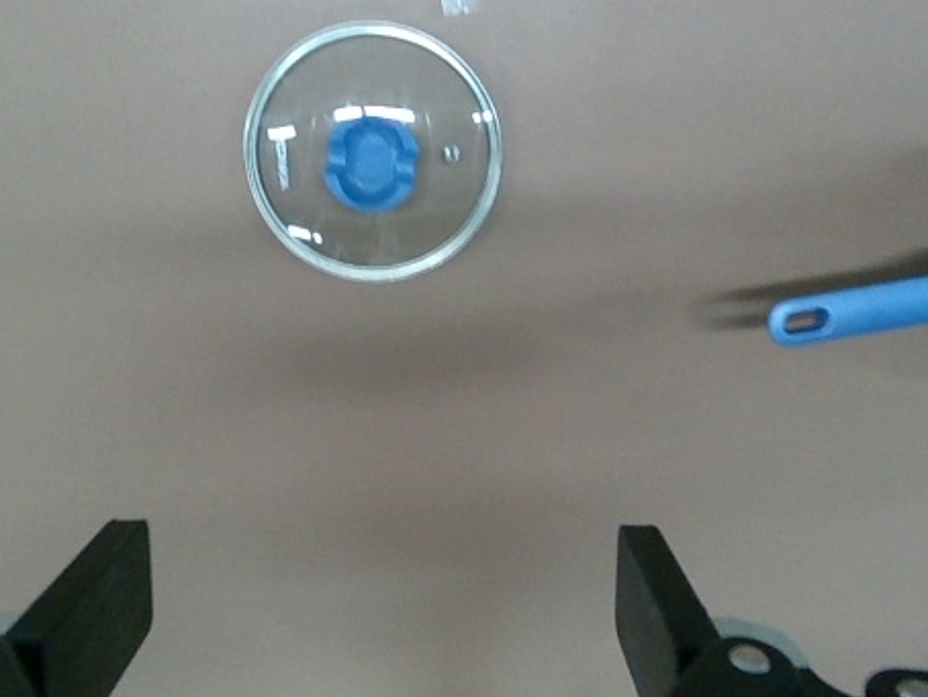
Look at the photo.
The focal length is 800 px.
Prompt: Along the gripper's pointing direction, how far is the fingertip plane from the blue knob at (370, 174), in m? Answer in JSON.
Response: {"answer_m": 0.337}

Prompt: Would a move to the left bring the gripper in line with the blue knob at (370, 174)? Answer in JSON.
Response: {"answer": true}

